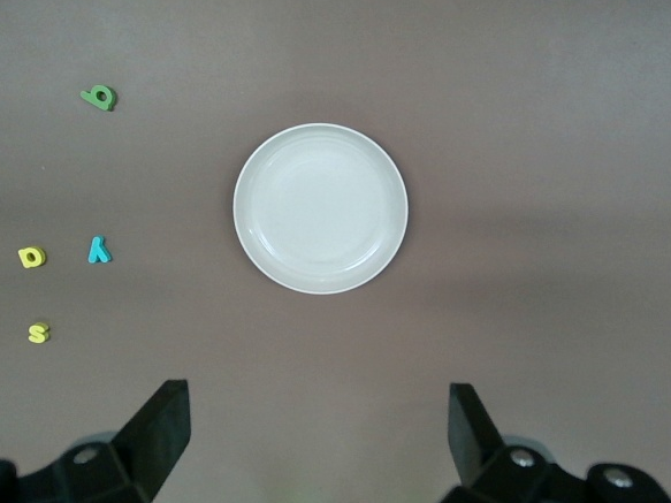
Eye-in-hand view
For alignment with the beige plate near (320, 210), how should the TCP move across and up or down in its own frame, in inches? 0.9 to the left / 1.6 up
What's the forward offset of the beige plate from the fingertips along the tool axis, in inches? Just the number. 14.5
